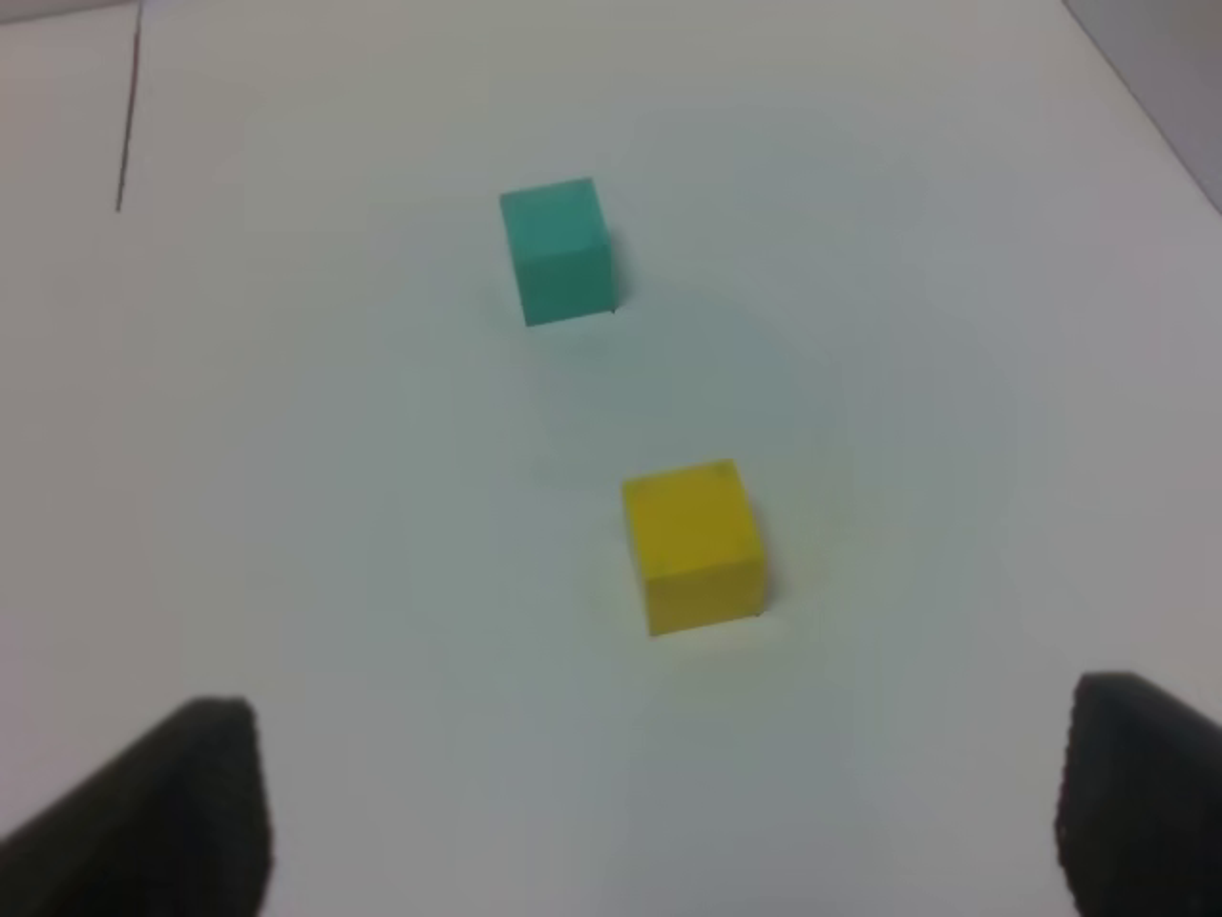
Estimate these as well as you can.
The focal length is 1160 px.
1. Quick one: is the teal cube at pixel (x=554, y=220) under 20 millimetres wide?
no
